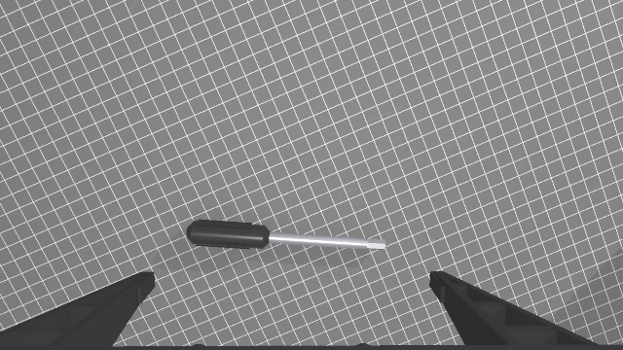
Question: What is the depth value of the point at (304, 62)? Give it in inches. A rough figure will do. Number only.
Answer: 9

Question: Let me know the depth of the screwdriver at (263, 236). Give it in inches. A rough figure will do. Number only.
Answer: 9

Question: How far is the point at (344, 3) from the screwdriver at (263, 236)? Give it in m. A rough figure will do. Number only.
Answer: 0.13

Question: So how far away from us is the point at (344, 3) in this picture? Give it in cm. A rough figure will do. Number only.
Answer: 22

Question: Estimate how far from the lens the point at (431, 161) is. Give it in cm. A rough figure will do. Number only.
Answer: 23

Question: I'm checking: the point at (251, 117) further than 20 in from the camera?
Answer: no

